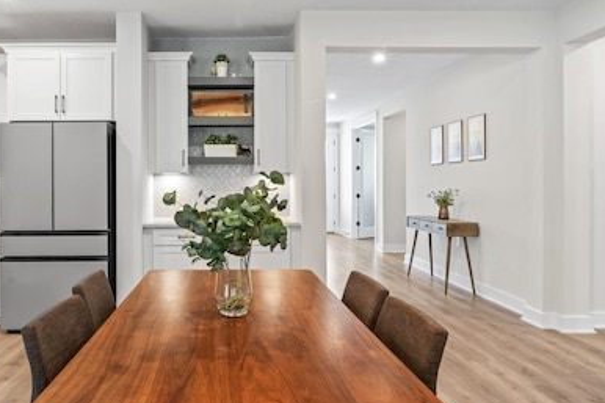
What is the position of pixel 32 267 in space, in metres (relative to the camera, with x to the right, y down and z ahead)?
(-2.20, 0.54, 3.69)

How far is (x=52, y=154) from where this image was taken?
3.72m

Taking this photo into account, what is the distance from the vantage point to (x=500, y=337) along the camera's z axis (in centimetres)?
411

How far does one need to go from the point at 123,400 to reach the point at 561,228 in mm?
4184

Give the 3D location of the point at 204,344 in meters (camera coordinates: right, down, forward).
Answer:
(-0.29, 0.42, 1.41)

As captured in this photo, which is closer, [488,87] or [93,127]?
[93,127]

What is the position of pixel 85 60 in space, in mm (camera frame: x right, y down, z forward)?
(-1891, -1230, 4023)

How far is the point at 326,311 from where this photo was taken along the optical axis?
1842 millimetres

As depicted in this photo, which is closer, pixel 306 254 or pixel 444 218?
pixel 306 254

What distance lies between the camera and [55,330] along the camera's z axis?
1433mm

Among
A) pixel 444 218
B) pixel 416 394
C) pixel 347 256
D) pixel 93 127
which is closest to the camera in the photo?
pixel 416 394

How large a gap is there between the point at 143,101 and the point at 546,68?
3411 mm

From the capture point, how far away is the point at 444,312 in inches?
190

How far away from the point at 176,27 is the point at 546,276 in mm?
3870

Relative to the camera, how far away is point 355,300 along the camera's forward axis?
6.97 ft

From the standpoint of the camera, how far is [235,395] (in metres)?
1.07

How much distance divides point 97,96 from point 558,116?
12.7ft

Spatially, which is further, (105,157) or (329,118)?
(329,118)

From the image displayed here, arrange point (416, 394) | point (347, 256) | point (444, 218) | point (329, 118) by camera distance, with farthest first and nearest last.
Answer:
1. point (329, 118)
2. point (347, 256)
3. point (444, 218)
4. point (416, 394)

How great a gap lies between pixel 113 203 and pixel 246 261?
2606 millimetres

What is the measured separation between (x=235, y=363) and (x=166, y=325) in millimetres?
413

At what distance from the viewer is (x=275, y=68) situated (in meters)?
4.46

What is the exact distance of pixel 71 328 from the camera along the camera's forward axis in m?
1.56
